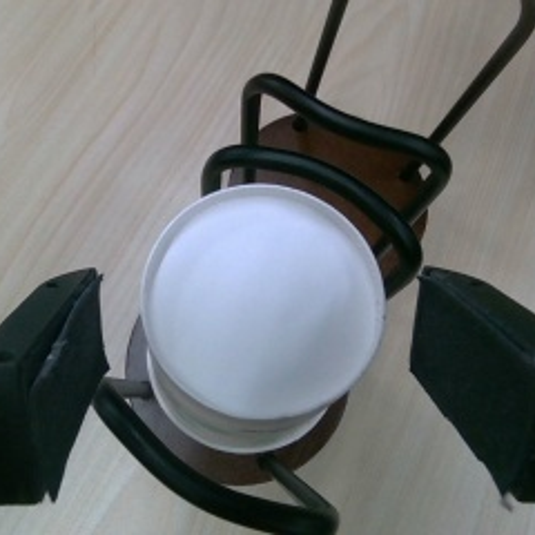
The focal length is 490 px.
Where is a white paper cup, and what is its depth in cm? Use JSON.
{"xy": [261, 302], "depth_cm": 10.8}
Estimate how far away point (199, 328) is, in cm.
10.7
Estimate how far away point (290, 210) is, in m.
0.11
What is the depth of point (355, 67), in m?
0.30
